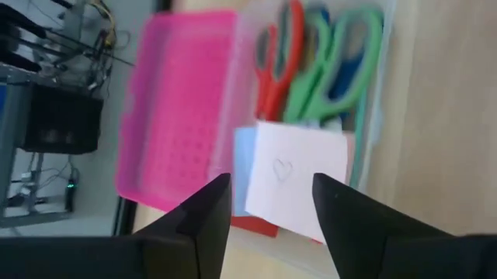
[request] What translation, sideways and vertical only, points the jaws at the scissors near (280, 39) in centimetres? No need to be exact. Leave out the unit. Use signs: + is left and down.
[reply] -1, -6
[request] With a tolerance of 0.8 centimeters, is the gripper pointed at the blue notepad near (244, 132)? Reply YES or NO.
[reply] NO
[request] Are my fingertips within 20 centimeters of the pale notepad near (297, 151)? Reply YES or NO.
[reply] YES
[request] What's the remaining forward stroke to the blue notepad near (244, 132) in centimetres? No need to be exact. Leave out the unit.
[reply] 11
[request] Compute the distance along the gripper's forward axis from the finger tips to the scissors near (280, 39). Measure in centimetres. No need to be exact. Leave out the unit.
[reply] 12
